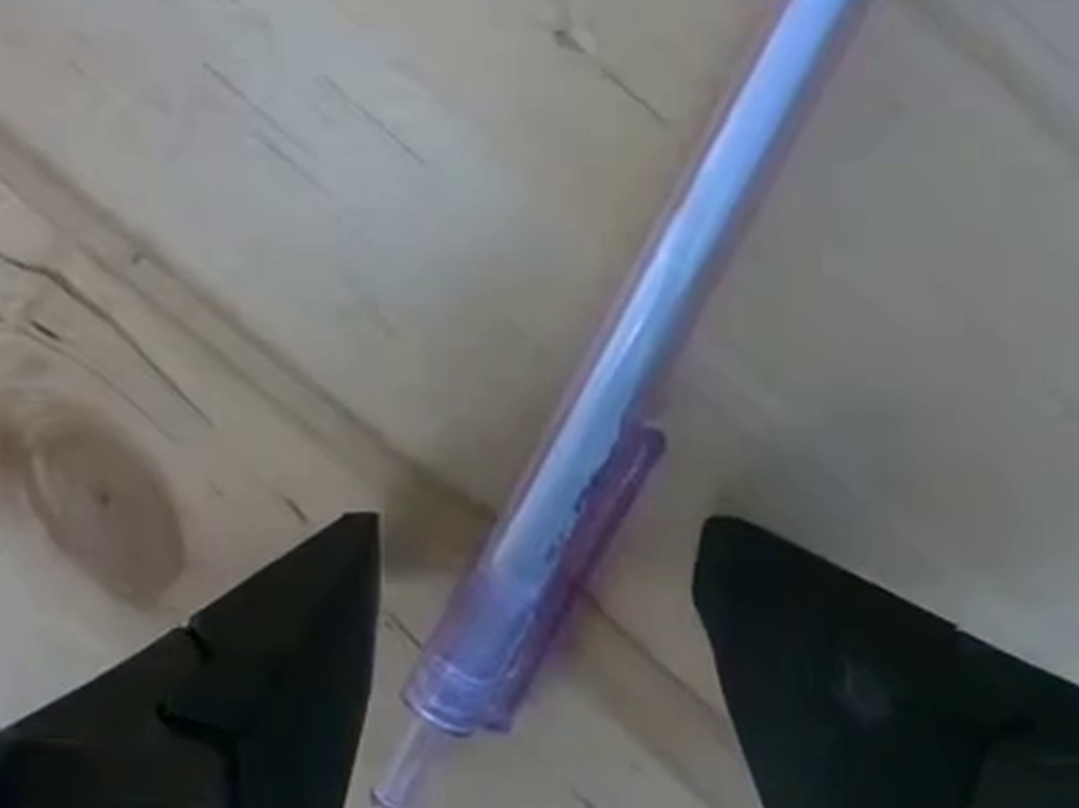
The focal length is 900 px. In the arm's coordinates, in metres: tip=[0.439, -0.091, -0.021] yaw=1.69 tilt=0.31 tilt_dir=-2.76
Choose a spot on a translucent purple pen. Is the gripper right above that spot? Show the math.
Translucent purple pen: pixel (698, 228)
Where the gripper would land: (562, 560)
Gap right in the picture ~ 0.015 m
Gap up in the picture ~ 0.038 m
Picture right, in the arm's axes = (cos(yaw), sin(yaw)) = (cos(1.69), sin(1.69)) = (-0.119, 0.993)
Picture up, in the arm's axes = (-sin(yaw), cos(yaw)) = (-0.993, -0.119)
Move = gap right * picture right + gap up * picture up = 0.015 * (-0.119, 0.993) + 0.038 * (-0.993, -0.119) = (-0.040, 0.010) m
Target = tip + move = (0.439, -0.091) + (-0.040, 0.010) = (0.399, -0.081) m
Distance to move = sqrt((-0.040)**2 + 0.010**2) = 0.041 m
Lined up (within 0.02 m)? 0.041 >= 0.02, so no
